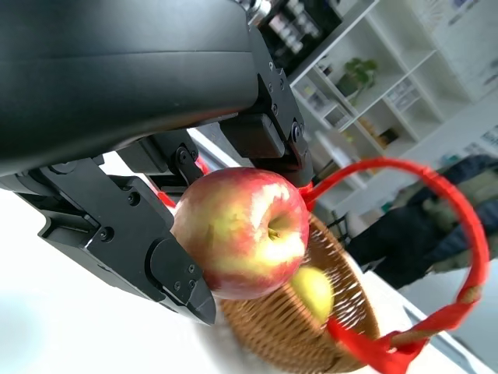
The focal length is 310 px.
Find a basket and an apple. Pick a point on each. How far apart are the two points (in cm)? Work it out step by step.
Basket: pixel (274, 325), depth ≈ 23.1 cm
Apple: pixel (241, 217), depth ≈ 12.9 cm
Gap across the image ≈ 9.3 cm
Depth gap = 23.1 − 12.9 = 10.2 cm
Straight-line distance = √(gap across the image² + depth gap²) = √(9.3² + 10.2²) = 13.8 cm
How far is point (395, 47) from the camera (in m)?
3.48
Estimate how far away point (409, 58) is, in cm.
346.4
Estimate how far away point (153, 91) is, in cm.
6.9
